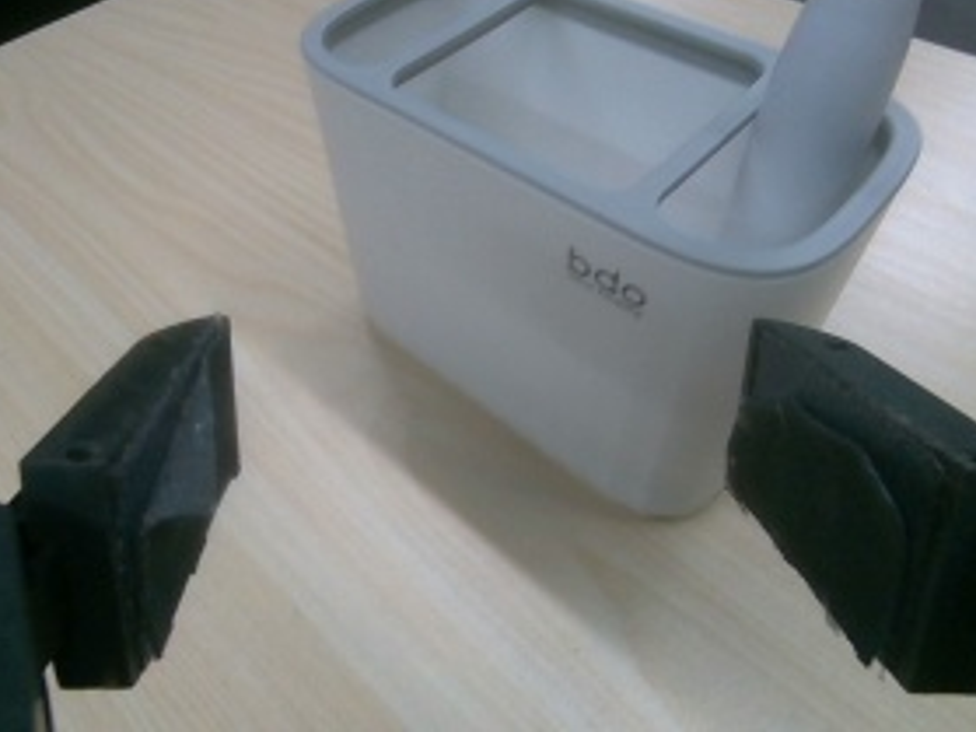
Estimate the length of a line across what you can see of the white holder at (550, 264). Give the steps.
Actual span ~ 12.7 cm
Opposite edges: (449, 377), (658, 12)
Apparent span = sqrt((658 - 449)**2 + (377 - 12)**2) = 421 px
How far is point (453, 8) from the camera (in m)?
0.243
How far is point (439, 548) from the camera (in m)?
0.230
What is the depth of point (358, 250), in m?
0.256
